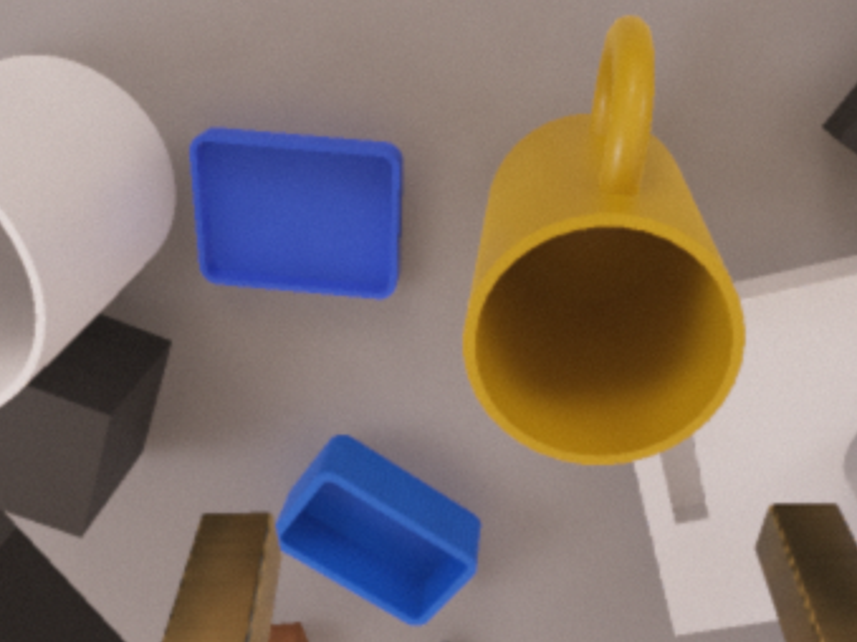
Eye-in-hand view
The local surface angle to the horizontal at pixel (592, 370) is 90 deg.
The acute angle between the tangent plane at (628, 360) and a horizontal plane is 90 deg.
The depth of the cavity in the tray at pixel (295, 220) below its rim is 0.8 cm.
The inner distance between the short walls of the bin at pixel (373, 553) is 6.8 cm.
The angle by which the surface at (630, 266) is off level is 0 deg.
